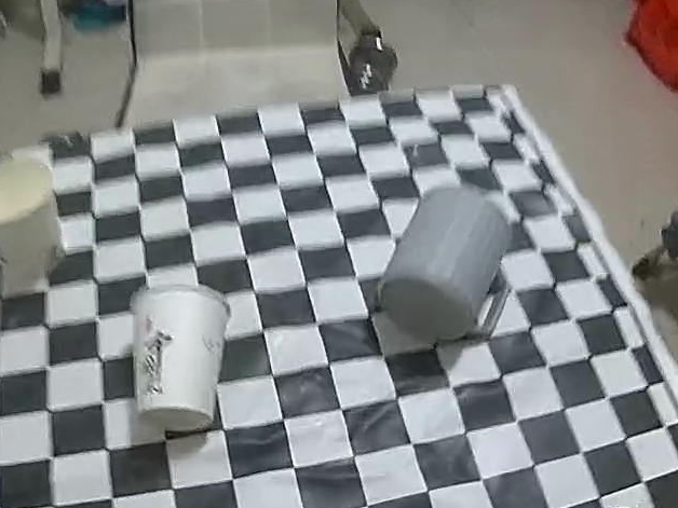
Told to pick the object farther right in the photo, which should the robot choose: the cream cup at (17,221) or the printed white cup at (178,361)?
the printed white cup
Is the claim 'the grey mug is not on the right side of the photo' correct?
no
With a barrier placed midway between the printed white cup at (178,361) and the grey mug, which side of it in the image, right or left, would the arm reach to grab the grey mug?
right
